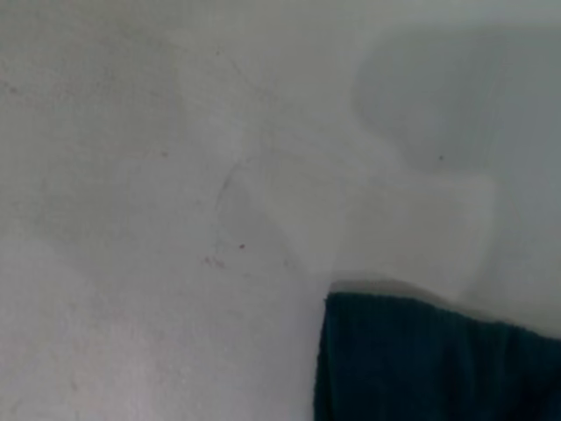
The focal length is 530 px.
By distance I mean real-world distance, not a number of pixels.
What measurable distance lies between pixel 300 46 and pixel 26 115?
0.340ft

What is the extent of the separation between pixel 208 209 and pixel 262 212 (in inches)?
0.79

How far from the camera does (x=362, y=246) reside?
0.655 feet

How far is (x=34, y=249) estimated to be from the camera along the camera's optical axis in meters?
0.19

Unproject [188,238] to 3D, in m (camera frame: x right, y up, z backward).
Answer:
(-0.036, -0.010, -0.195)

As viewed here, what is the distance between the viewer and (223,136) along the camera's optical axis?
199 millimetres

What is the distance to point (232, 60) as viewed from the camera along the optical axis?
0.20m

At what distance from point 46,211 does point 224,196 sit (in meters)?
0.06

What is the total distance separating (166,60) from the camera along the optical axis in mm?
200

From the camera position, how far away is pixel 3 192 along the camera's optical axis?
190 millimetres

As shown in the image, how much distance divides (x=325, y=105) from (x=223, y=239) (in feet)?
0.21

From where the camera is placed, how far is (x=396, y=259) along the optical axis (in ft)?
0.66

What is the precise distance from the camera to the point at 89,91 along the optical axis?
0.20 m

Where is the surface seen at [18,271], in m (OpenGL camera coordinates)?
(-0.094, -0.021, -0.189)

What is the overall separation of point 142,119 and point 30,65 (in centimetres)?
4.5

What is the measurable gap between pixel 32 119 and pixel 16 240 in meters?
0.04

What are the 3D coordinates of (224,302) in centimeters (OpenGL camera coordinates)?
(-2.2, -3.3, -19.4)

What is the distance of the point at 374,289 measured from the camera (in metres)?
0.20
